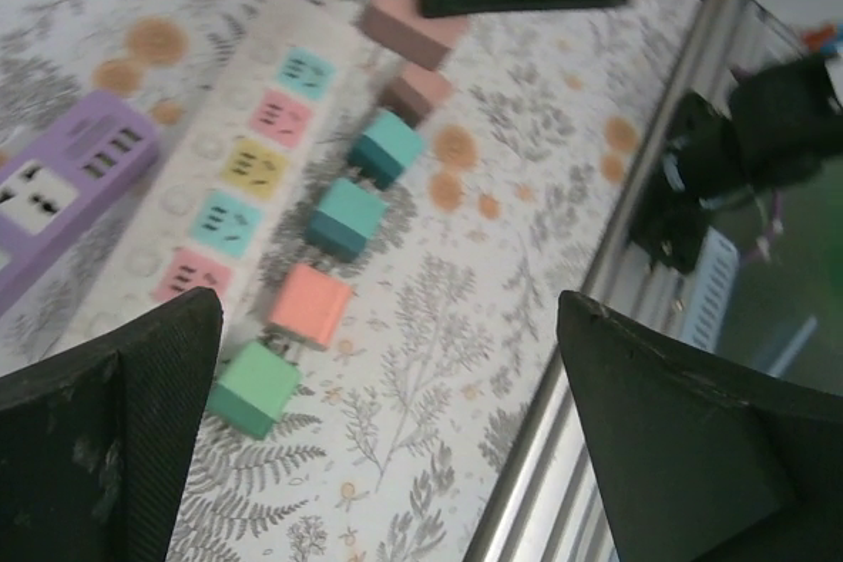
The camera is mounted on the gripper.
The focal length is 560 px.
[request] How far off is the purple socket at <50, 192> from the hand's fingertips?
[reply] Distance from the claw tips to the purple socket at <50, 192> is estimated at 254 mm.
